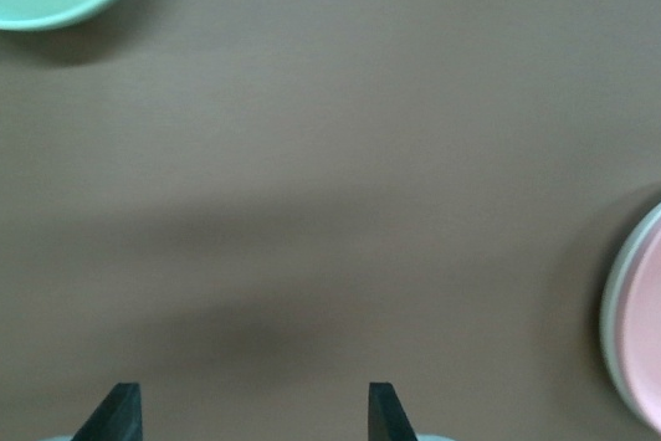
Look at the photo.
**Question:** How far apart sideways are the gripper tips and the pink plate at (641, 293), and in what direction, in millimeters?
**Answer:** Close to 266 mm right.

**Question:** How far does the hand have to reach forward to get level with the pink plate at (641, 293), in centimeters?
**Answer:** That'd be 17.8 cm.

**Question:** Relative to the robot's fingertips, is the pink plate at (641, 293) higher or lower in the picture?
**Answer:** The pink plate at (641, 293) is higher in the picture.

